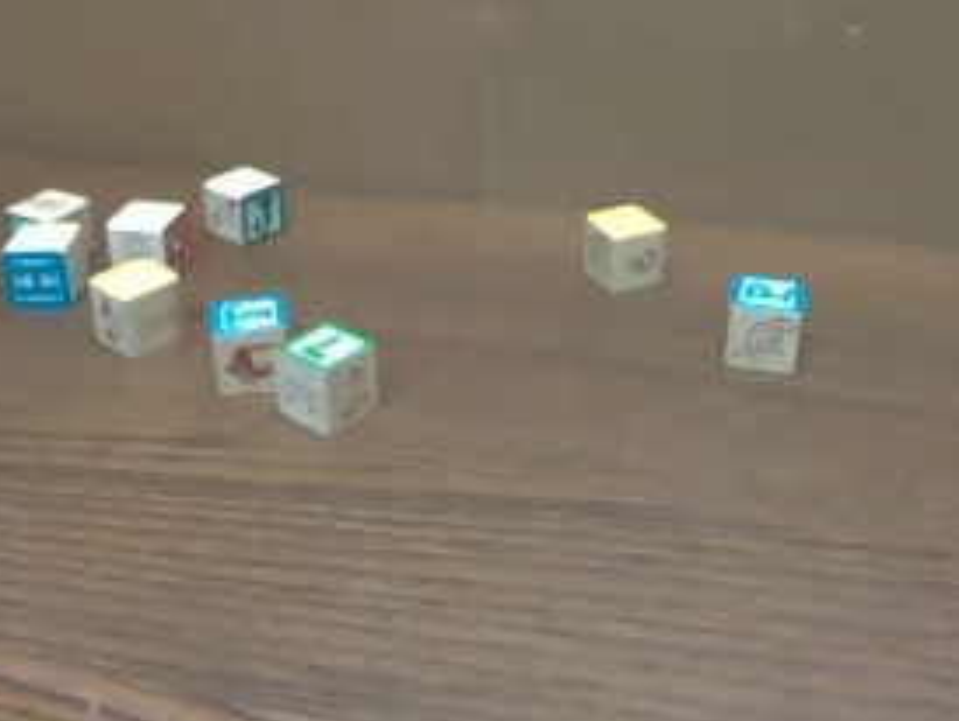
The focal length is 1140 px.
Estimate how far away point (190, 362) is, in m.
0.498
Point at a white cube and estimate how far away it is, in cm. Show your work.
Location: (323, 369)
Edge pixels: (327, 323), (327, 432)
Span in the image = 432 - 323 = 109 px
Physical span ≈ 4.3 cm
Depth = focal length * physical span / span in the image = 1140 * 4.3 / 109 = 45.0 cm
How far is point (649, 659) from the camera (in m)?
0.342
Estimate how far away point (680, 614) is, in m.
0.358
